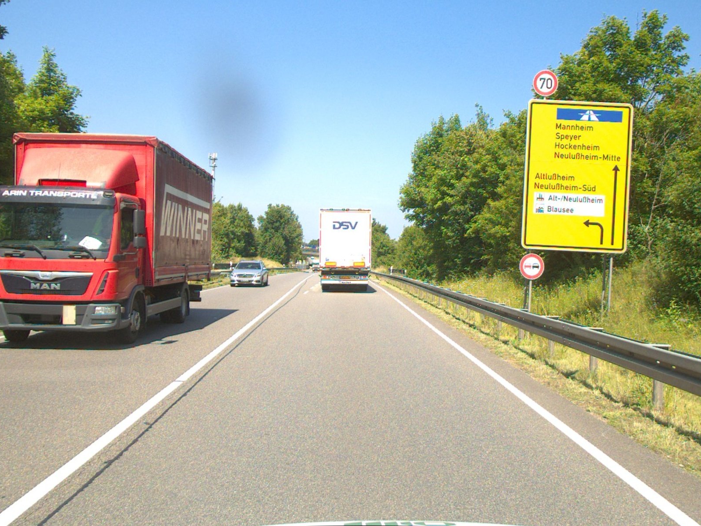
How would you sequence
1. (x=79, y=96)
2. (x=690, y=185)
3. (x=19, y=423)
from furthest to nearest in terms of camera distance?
1. (x=79, y=96)
2. (x=690, y=185)
3. (x=19, y=423)

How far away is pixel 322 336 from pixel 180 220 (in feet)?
13.0

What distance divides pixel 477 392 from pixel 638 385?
6.38ft

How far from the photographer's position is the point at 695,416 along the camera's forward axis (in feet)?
26.0

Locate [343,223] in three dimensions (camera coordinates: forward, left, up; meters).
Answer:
(34.13, 0.33, 1.81)

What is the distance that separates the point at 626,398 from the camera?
799 cm

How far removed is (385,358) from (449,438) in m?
5.11

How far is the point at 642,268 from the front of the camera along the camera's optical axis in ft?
64.9

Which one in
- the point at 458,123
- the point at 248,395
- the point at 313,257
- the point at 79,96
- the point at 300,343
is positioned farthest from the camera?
the point at 458,123

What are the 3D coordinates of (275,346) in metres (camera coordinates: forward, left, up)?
(12.65, 1.33, -1.42)

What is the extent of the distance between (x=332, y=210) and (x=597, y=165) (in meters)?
18.6

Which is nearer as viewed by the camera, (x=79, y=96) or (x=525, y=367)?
(x=525, y=367)

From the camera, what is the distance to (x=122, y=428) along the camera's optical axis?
640 cm

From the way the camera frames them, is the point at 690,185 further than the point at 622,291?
No

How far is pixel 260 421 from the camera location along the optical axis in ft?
22.2

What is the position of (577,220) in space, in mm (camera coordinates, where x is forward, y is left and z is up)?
(16918, -5458, 975)

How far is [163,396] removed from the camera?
7.95 metres

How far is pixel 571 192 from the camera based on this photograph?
55.5 feet

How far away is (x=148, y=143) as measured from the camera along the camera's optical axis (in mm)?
14283

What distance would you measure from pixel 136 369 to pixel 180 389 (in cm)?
173

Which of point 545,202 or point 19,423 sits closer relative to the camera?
point 19,423

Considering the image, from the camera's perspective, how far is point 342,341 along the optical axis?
1354cm

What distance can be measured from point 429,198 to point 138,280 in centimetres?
3474
